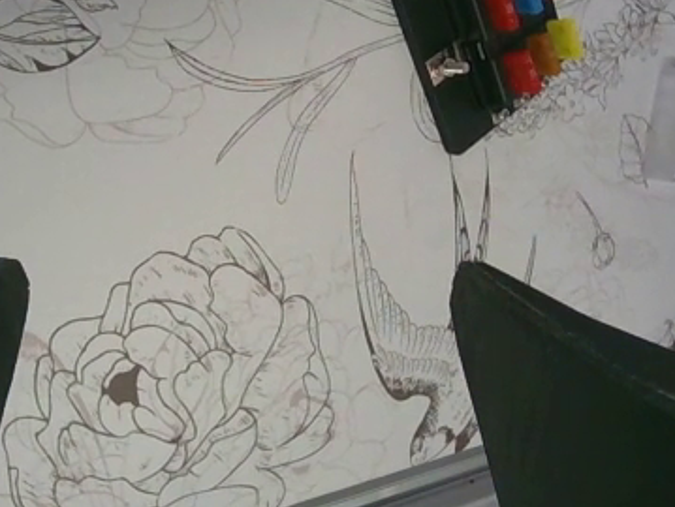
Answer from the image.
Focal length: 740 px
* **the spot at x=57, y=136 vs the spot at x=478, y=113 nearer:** spot at x=57, y=136
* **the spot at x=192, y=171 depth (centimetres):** 26.5
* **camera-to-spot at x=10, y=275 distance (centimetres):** 13.5
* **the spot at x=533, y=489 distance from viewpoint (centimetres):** 11.8
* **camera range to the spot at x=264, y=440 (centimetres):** 31.7
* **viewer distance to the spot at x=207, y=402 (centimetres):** 29.5
